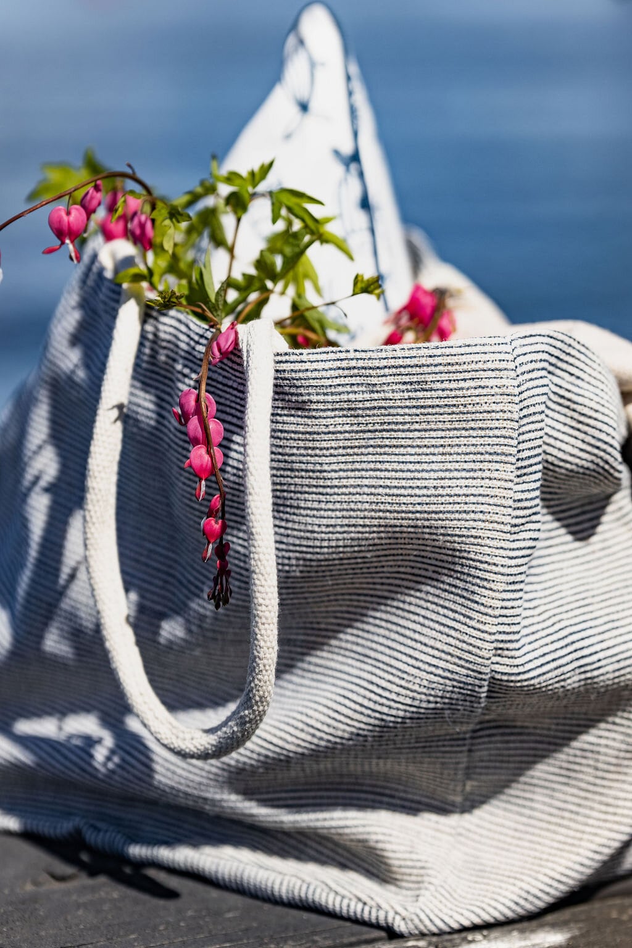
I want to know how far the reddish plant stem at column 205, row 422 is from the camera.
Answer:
about 67.4 centimetres
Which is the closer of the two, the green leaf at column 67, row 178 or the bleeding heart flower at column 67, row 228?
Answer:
the bleeding heart flower
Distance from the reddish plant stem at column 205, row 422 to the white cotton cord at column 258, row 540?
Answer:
about 5.7 centimetres
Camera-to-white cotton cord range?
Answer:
about 67.6 centimetres
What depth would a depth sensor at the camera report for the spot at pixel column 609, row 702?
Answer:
about 75.7 centimetres
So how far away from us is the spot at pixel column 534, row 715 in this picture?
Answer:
about 75.4 centimetres
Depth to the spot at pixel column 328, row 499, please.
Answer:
about 71.6 centimetres
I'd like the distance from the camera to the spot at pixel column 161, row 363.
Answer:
about 76.1 centimetres
